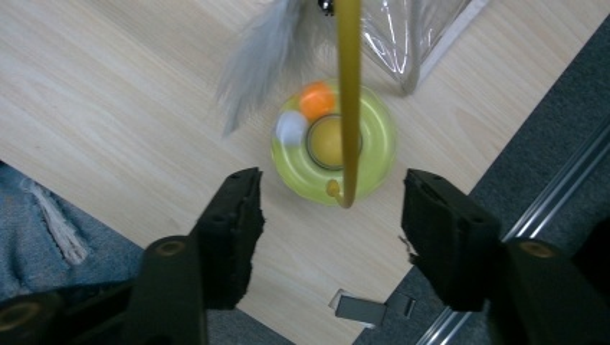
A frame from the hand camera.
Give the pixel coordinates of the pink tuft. pink tuft not found
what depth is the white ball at about 0.209 meters
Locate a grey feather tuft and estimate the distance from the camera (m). x=259, y=43, 0.248 meters
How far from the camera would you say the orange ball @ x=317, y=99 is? about 0.208 meters
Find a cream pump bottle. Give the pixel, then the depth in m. not visible
